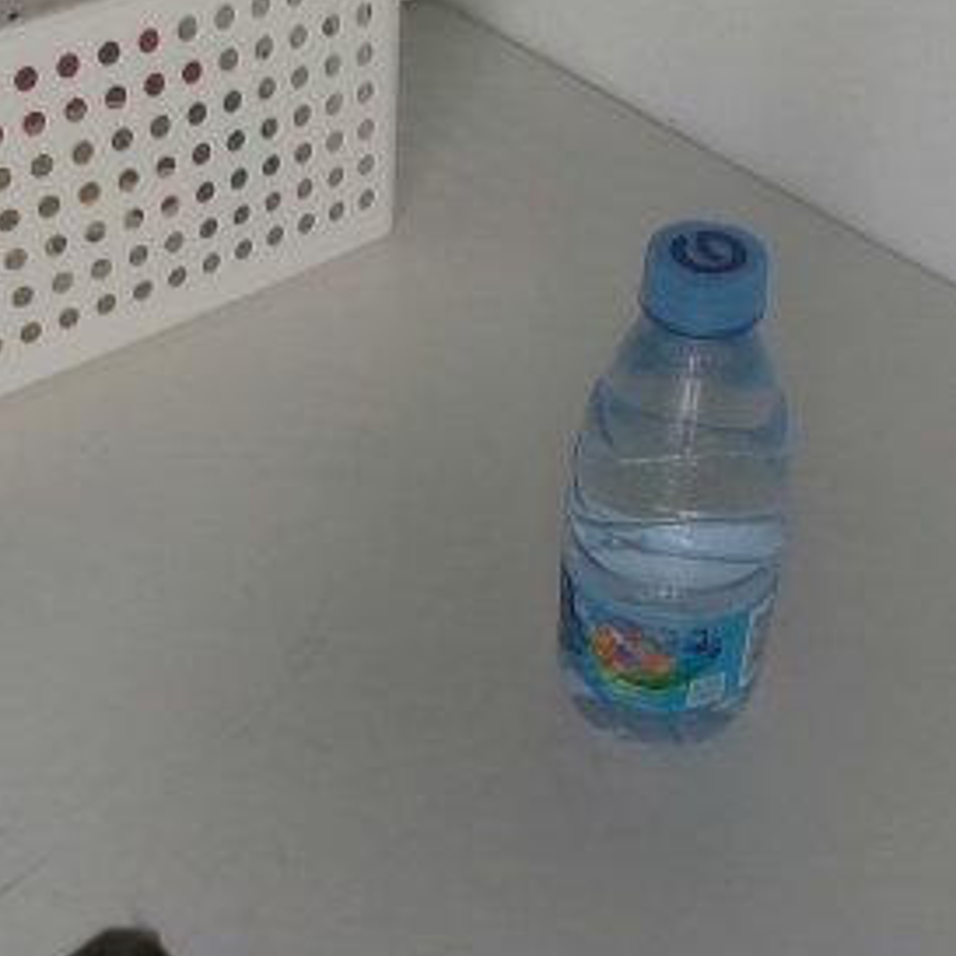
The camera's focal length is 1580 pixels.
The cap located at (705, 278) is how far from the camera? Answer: The cap located at (705, 278) sits 394mm from the camera.
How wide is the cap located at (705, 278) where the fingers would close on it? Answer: The cap located at (705, 278) has a width of 31mm.
